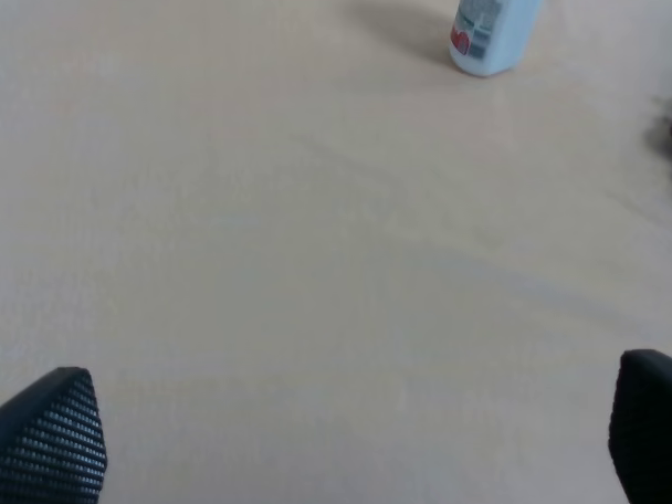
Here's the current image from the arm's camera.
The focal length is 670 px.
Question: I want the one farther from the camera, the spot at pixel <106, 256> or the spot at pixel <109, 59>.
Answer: spot at pixel <109, 59>

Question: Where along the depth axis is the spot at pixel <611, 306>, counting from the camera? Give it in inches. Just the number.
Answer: 16.7

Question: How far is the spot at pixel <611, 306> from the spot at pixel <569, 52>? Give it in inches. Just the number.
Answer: 9.2

